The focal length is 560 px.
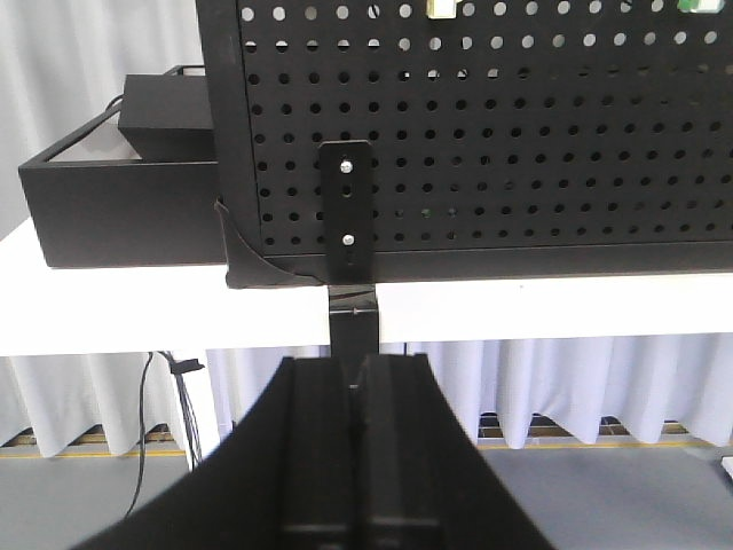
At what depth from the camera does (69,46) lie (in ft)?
3.377

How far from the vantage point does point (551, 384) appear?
133.2 centimetres

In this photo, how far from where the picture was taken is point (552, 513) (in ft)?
3.979

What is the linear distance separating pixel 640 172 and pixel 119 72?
92.8cm

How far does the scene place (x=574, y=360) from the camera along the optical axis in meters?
1.280

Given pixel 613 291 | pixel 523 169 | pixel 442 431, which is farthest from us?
pixel 613 291

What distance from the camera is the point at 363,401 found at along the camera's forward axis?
0.094 m

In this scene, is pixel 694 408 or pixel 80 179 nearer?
pixel 80 179

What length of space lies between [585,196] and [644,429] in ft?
4.031

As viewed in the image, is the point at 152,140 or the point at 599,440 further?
the point at 599,440

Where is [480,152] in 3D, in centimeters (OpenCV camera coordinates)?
(7.3, -5.6, 32.4)

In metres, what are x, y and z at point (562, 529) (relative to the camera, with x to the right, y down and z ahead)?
(0.435, 0.577, 1.178)

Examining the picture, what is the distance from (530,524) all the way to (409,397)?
0.031m

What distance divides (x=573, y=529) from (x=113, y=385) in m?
1.028

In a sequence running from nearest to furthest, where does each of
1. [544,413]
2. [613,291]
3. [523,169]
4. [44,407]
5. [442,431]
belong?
[442,431], [523,169], [613,291], [44,407], [544,413]

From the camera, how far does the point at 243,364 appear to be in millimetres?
1258

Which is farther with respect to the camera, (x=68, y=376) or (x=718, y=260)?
(x=68, y=376)

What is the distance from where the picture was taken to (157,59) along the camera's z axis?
3.444 feet

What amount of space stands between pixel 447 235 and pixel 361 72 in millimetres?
112

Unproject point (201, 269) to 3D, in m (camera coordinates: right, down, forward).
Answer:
(-0.103, 0.013, 0.386)

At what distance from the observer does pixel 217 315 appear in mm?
348

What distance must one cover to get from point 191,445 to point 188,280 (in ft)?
1.415

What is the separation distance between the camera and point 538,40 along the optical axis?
29.7cm
